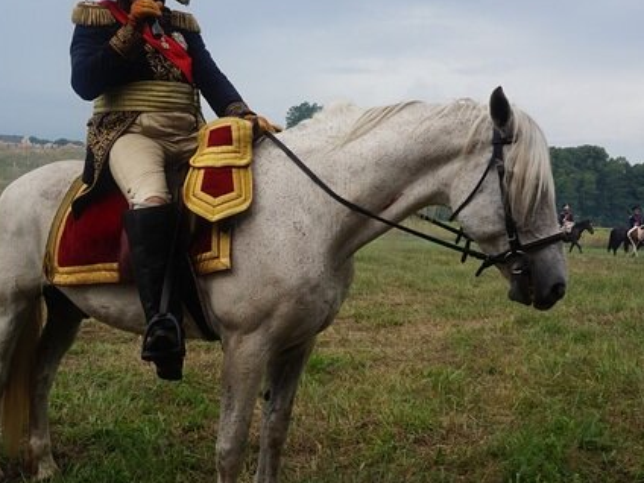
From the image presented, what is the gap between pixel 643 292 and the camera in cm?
1243

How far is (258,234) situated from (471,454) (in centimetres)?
246

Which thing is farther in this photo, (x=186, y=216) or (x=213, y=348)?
(x=213, y=348)

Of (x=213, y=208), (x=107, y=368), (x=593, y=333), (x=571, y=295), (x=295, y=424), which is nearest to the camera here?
(x=213, y=208)

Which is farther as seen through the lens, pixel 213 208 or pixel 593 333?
pixel 593 333

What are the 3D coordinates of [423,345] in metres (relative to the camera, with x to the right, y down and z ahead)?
(1.19, 1.23, 7.99)

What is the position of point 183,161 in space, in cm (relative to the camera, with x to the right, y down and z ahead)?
(-78, -45, 371)

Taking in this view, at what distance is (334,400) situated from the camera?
18.5 ft

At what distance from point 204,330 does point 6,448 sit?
1.83m

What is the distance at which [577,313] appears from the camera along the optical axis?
399 inches

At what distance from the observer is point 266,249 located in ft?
10.3

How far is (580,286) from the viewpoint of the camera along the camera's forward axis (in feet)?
43.8

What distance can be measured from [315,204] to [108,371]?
155 inches

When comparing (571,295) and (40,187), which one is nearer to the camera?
(40,187)

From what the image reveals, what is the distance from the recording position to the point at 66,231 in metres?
3.80

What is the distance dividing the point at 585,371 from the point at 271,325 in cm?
441

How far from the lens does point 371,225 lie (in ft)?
10.9

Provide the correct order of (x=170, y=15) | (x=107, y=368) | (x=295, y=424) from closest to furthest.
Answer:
1. (x=170, y=15)
2. (x=295, y=424)
3. (x=107, y=368)

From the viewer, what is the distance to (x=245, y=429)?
3.25 metres

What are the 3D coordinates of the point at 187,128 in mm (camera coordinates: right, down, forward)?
(-770, -647, 3775)

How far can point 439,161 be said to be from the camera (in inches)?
128

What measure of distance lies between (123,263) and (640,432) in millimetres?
3955

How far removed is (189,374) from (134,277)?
318cm
